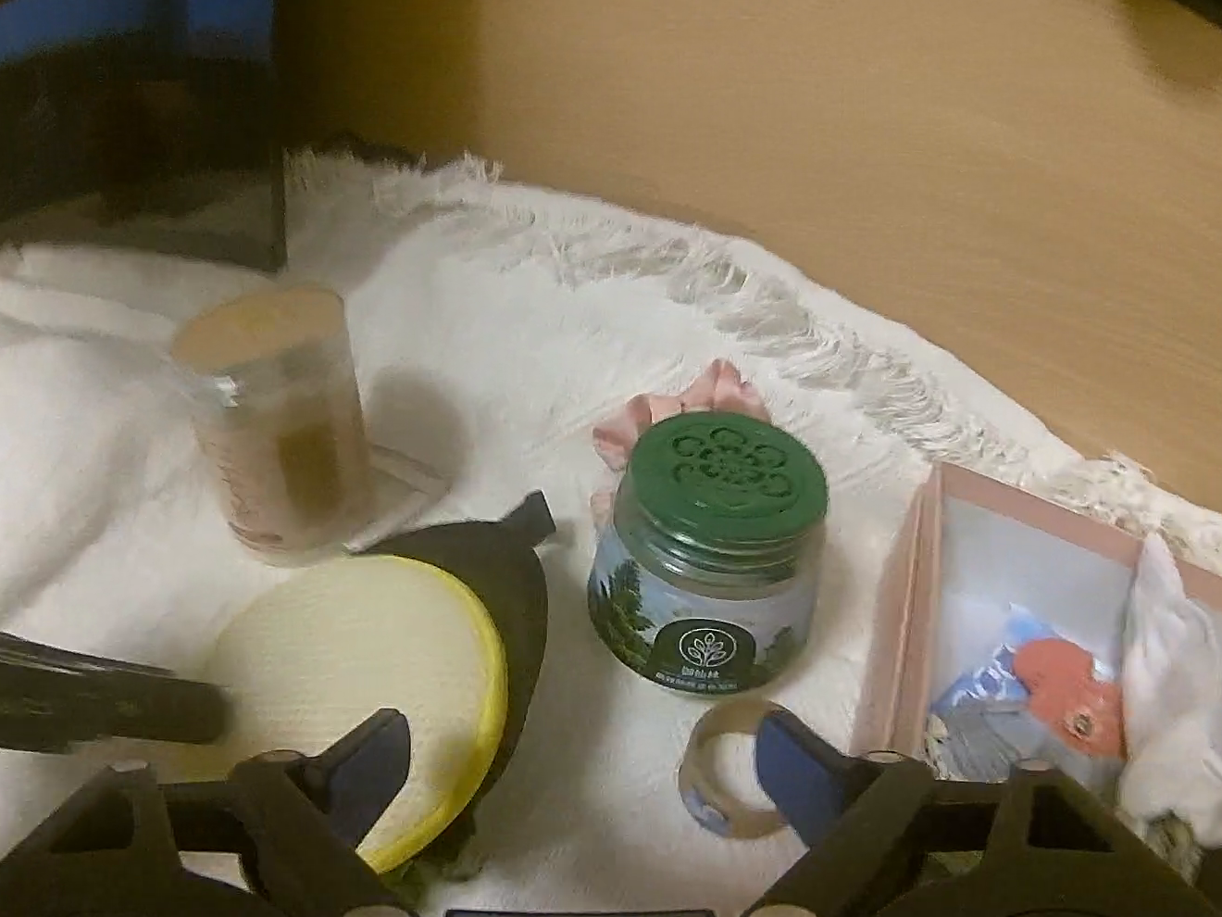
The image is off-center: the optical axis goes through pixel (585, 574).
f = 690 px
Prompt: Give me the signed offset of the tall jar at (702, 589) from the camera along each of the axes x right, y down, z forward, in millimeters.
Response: (36, 9, 208)

